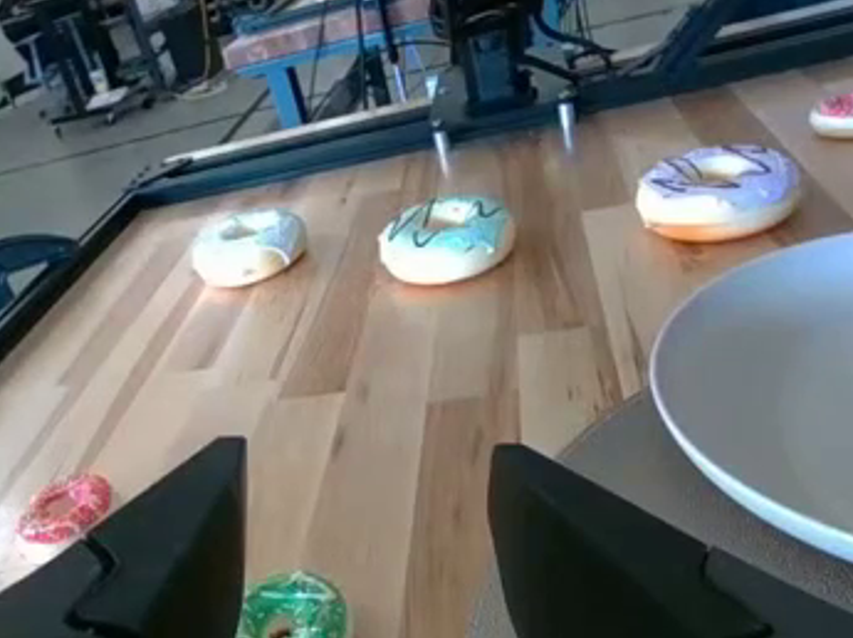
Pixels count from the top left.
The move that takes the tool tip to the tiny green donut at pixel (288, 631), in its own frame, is 0.02 m left, 0.13 m down and 0.12 m forward.
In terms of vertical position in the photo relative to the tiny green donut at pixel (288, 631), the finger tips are further up.
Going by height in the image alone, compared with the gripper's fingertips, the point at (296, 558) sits lower.
